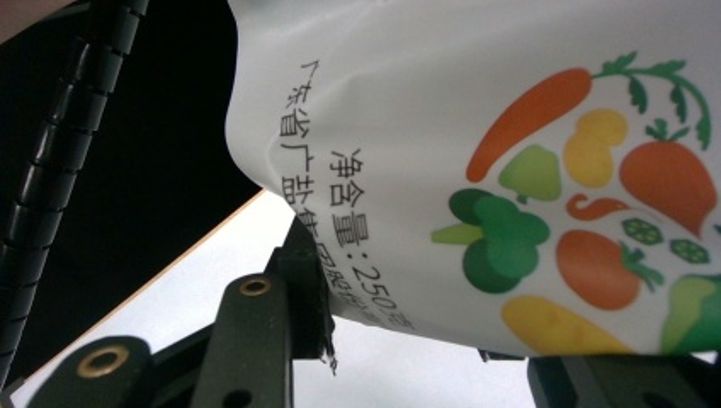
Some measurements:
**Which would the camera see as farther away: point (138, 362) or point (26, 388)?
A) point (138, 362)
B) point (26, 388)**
B

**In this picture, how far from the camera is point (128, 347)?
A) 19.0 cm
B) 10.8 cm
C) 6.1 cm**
C

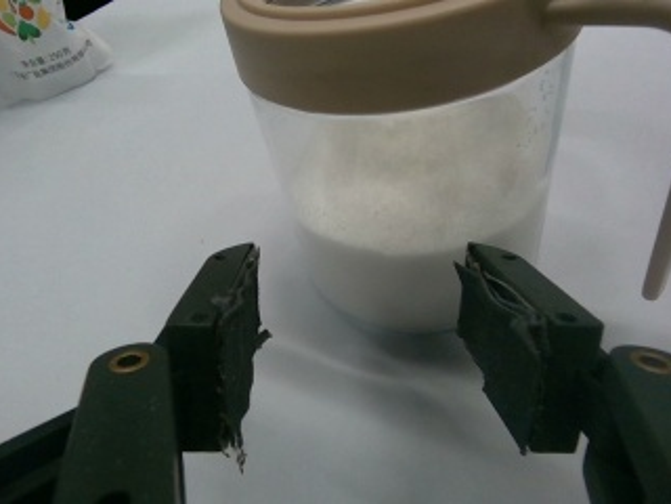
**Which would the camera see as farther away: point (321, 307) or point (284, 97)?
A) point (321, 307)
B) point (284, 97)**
A

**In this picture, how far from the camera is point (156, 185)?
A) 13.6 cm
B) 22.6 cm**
B

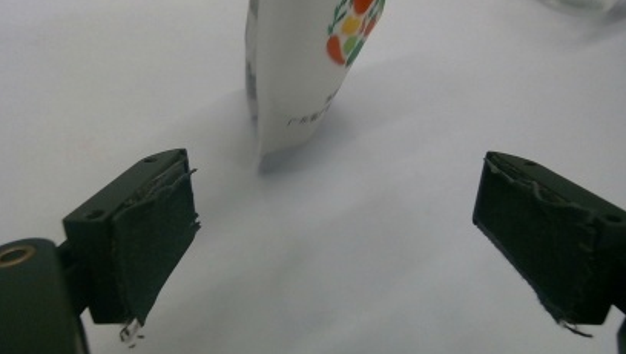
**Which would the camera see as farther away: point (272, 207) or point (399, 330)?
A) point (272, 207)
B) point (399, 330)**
A

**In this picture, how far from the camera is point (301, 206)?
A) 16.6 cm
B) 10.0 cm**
A

